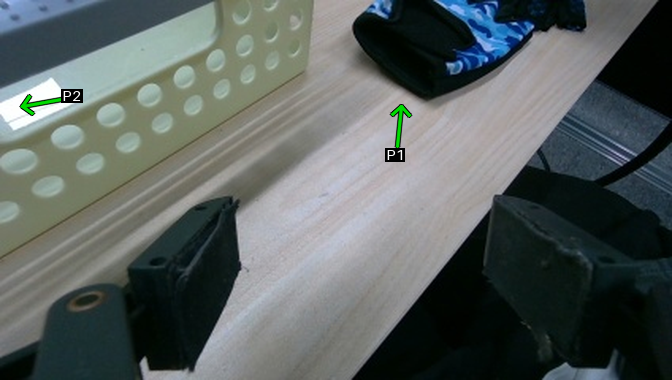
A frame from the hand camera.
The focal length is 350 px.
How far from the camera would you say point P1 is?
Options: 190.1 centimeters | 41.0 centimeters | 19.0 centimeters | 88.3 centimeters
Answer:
19.0 centimeters
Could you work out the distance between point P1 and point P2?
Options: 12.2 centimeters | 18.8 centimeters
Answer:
18.8 centimeters
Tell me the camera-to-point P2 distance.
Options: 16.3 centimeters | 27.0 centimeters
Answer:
16.3 centimeters
